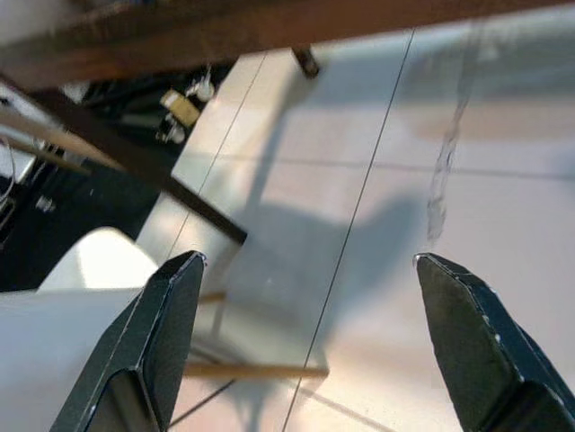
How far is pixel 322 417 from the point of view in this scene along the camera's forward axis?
735mm

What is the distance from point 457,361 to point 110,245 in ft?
2.136

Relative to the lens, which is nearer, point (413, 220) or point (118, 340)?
point (118, 340)

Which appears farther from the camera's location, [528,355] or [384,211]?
[384,211]

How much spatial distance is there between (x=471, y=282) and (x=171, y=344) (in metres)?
0.072

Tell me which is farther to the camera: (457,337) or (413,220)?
(413,220)

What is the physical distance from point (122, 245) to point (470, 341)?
0.634 metres

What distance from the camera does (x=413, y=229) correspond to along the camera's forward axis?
31.89 inches

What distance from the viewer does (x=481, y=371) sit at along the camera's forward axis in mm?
77

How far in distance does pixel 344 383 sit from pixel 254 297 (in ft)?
1.021

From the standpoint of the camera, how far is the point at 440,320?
98 mm

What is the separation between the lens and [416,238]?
0.800 meters

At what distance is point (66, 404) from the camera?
0.208 ft

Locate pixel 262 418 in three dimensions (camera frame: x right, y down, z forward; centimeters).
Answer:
(-6.6, 44.9, 79.9)

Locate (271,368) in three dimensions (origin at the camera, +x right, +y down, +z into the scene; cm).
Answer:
(-4.1, 29.9, 70.9)

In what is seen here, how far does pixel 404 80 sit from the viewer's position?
940 mm

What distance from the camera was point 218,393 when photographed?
0.885 m

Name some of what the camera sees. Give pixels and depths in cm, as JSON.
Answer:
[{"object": "floor", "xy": [377, 226], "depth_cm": 85.6}]
